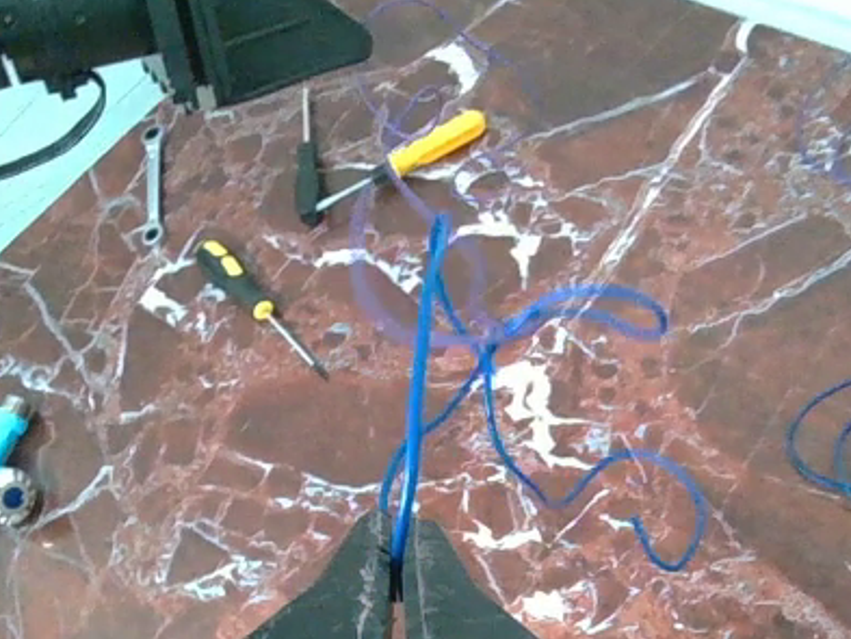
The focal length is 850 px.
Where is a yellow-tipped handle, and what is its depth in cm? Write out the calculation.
Position in the image: (466, 128)
Endpoints: (394, 167), (483, 117)
Apparent size = √((483 - 394)² + (167 - 117)²) = 102 px
Real size ≈ 7.0 cm
Depth = focal length · real size / apparent size = 850 · 7.0 / 102 = 58.3 cm
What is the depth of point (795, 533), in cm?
40.3
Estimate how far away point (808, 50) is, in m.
0.527
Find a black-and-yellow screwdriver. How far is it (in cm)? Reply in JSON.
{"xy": [215, 258], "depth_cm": 60.1}
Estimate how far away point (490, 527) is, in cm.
46.0
